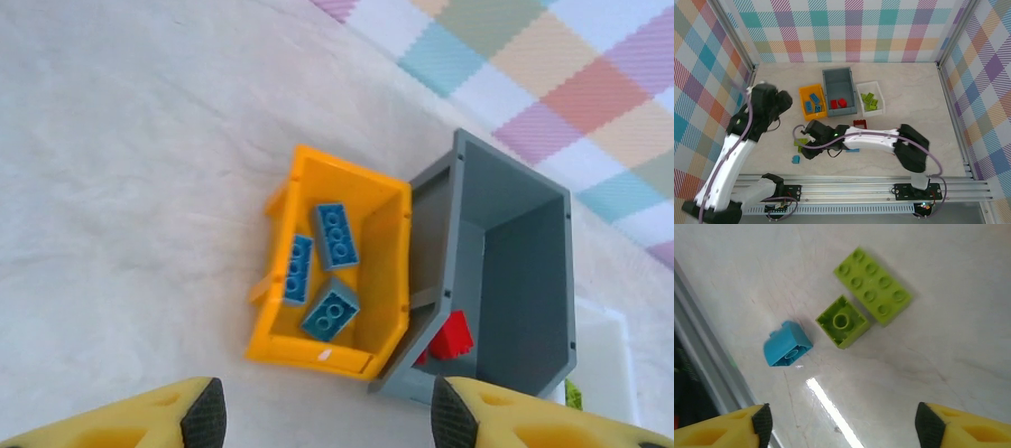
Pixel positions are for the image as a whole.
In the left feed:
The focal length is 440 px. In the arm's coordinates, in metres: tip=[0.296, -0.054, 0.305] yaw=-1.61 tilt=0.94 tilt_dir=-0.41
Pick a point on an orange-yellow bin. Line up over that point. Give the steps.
Orange-yellow bin: pixel (310, 354)
Going straight down, the gripper lands at: (155, 414)
Offset right in the image: about 0.110 m
Offset up in the image: about 0.046 m
Image right, in the arm's axes = (cos(yaw), sin(yaw)) = (cos(-1.61), sin(-1.61)) = (-0.039, -0.999)
Image up, in the arm's axes = (-sin(yaw), cos(yaw)) = (0.999, -0.039)
Move = offset right * image right + offset up * image up = 0.110 * (-0.039, -0.999) + 0.046 * (0.999, -0.039) = (0.042, -0.112) m
New position = tip + move = (0.296, -0.054) + (0.042, -0.112) = (0.338, -0.166) m
Distance to move = sqrt(0.042^2 + (-0.112)^2) = 0.120 m
Lined up to begin with (within 0.02 m)? 0.120 >= 0.02, so no
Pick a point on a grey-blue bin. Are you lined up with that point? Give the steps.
Grey-blue bin: pixel (522, 267)
Going straight down, the gripper lands at: (155, 414)
Offset right in the image: about 0.349 m
Offset up in the image: about 0.146 m
Image right, in the arm's axes = (cos(yaw), sin(yaw)) = (cos(-1.61), sin(-1.61)) = (-0.039, -0.999)
Image up, in the arm's axes = (-sin(yaw), cos(yaw)) = (0.999, -0.039)
Move = offset right * image right + offset up * image up = 0.349 * (-0.039, -0.999) + 0.146 * (0.999, -0.039) = (0.132, -0.354) m
New position = tip + move = (0.296, -0.054) + (0.132, -0.354) = (0.428, -0.408) m
Distance to move = sqrt(0.132^2 + (-0.354)^2) = 0.378 m
Lined up (within 0.02 m)? 0.378 >= 0.02, so no
